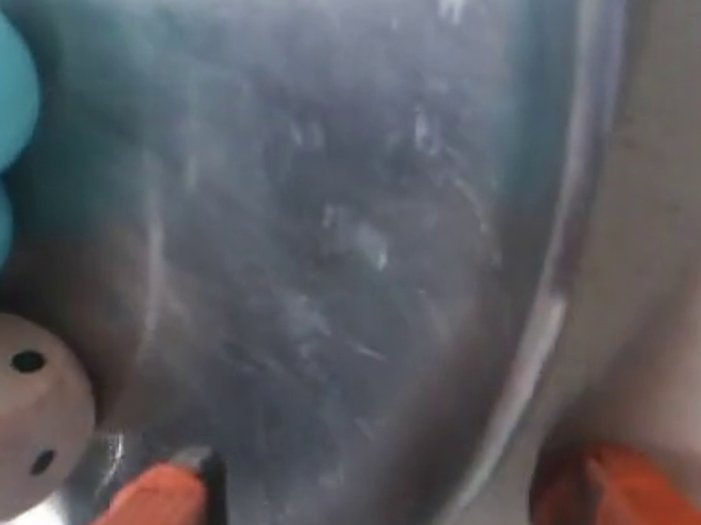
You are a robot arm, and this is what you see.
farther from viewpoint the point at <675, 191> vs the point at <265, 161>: point at <265, 161>
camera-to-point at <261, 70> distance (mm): 124
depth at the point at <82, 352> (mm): 171
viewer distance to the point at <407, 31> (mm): 109
